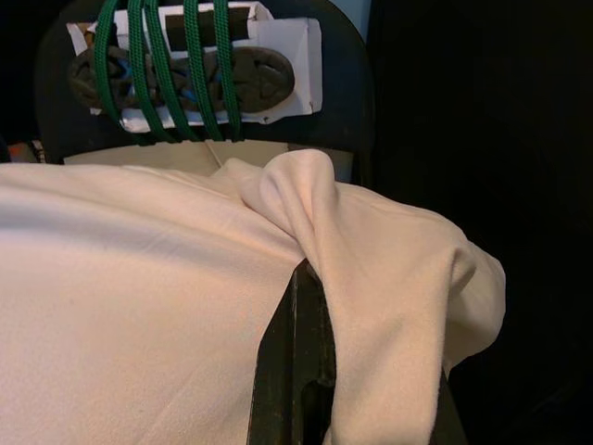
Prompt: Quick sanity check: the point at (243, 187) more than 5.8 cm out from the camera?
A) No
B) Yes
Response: B) Yes

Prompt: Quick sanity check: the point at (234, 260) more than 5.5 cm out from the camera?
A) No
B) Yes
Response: B) Yes

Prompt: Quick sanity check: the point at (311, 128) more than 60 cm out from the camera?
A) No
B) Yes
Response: A) No

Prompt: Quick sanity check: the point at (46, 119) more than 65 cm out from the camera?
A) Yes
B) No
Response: B) No

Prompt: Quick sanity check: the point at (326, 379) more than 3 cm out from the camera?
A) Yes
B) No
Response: A) Yes

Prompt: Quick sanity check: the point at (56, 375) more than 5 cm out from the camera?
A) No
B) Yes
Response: B) Yes

